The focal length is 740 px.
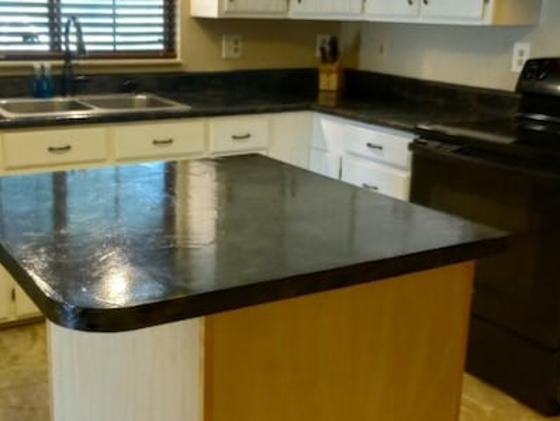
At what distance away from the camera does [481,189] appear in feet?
9.03

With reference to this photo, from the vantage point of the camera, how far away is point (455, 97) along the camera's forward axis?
362cm

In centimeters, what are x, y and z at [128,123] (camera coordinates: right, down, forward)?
(-65, -38, 317)

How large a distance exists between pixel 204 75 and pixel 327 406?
280 centimetres

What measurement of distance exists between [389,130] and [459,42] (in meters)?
0.68

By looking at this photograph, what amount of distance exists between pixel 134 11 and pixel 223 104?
0.73 meters

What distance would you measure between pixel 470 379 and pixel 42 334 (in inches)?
69.0

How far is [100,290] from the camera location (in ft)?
3.79

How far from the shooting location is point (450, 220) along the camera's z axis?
5.34 ft

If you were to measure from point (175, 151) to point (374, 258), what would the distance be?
211 centimetres

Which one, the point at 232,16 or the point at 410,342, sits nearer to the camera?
the point at 410,342

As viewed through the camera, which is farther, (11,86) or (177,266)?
(11,86)

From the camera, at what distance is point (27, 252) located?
1311 millimetres

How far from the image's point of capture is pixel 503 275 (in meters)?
2.73

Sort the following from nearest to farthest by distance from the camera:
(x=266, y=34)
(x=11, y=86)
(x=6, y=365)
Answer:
(x=6, y=365) → (x=11, y=86) → (x=266, y=34)

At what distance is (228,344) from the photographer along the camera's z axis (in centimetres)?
130

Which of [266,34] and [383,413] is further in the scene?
[266,34]

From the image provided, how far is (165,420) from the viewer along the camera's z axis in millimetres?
1441

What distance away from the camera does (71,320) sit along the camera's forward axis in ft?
3.58

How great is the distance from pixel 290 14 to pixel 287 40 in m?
0.40

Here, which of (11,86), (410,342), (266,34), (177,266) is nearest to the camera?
(177,266)

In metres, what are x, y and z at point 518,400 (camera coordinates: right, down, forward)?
(0.86, 0.69, 2.77)

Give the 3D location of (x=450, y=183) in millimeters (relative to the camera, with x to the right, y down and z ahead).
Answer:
(645, -102, 2873)
